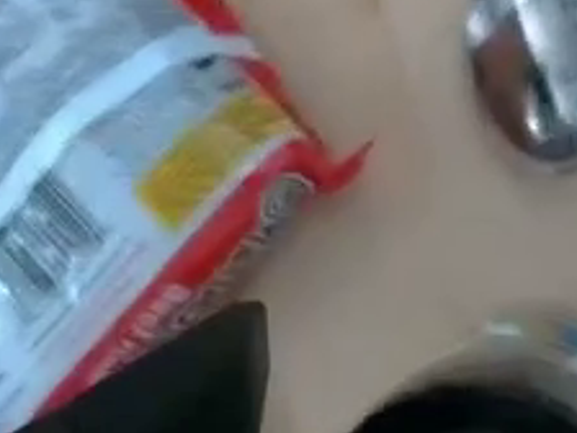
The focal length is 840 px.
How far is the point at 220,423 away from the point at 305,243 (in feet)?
0.428

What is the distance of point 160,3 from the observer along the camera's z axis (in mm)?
207

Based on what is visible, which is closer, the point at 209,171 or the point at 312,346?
the point at 209,171

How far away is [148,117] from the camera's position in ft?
0.634

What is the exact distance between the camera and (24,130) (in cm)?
20.3

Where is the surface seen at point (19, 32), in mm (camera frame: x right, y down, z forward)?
(-64, -44, 211)

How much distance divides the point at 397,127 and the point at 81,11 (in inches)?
3.17

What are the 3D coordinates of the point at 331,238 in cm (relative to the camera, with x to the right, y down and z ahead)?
(1.2, 0.6, 21.6)

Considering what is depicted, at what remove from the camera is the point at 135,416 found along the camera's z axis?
7.6cm

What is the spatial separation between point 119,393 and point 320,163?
0.380 ft

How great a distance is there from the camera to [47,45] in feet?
0.676

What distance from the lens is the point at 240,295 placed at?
22.5 centimetres

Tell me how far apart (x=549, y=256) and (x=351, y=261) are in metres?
0.050

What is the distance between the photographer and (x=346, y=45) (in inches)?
8.48

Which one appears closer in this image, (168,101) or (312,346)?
(168,101)

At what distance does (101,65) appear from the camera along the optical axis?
0.199 metres

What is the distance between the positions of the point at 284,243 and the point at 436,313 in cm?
4.4

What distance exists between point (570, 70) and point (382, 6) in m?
0.058

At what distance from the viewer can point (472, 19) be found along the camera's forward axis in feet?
0.625

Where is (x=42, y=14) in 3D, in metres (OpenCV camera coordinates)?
(-0.058, -0.049, 0.210)
